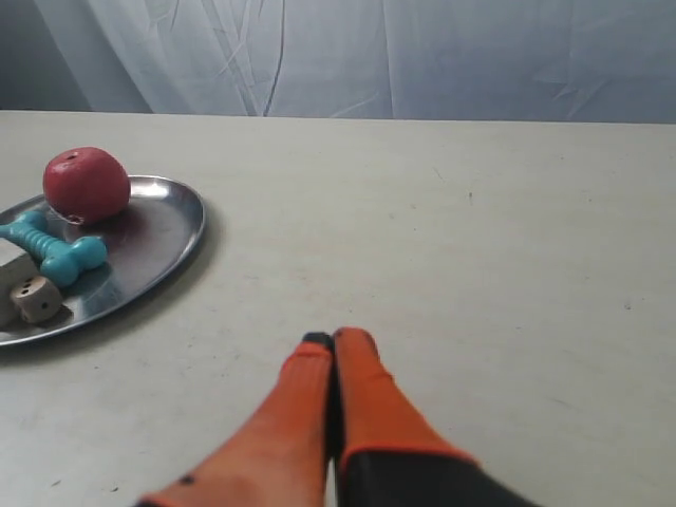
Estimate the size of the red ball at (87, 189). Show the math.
Real size ≈ 7.9 cm
Endpoints: (71, 149), (100, 220)
Size in pixels = √((100 − 71)² + (220 − 149)²) = 77 px
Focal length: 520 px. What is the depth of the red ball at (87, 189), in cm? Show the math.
Distance = focal length × real size ÷ size in pixels = 520 × 7.9 ÷ 77 = 53.4 cm
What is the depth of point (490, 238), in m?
0.464
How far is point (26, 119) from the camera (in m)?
0.885
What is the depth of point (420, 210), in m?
0.514
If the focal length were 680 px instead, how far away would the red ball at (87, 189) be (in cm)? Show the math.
Distance = focal length × real size ÷ size in pixels = 680 × 7.9 ÷ 77 = 69.8 cm
